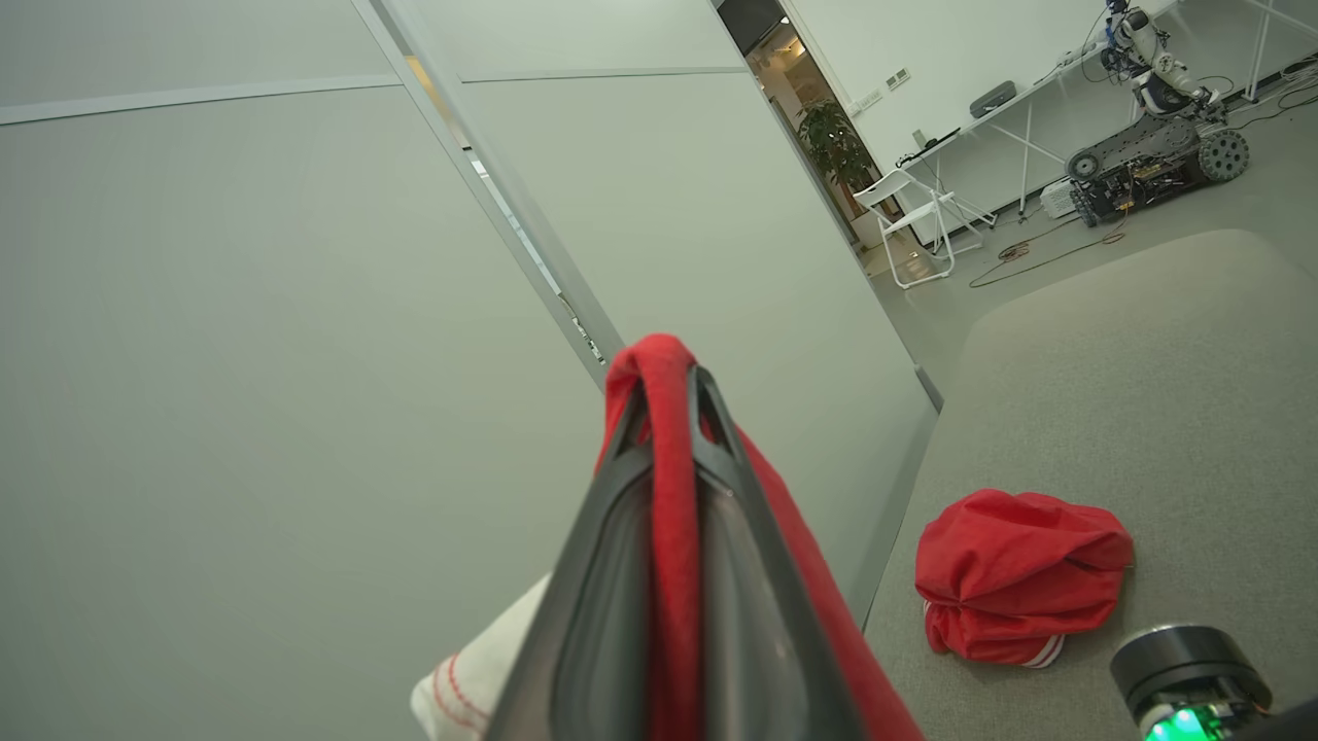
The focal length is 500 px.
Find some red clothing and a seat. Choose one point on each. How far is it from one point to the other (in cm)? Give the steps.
Red clothing: pixel (1022, 557), depth ≈ 39.3 cm
Seat: pixel (886, 188), depth ≈ 321.1 cm
Gap in the image plane ≈ 168.4 cm
Depth gap = 321.1 - 39.3 = 281.8 cm
Distance = √(gap in the image plane² + depth gap²) = √(168.4² + 281.8²) = 328.3 cm
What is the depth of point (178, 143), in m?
0.484
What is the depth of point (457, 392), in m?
0.594
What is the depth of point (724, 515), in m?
0.071
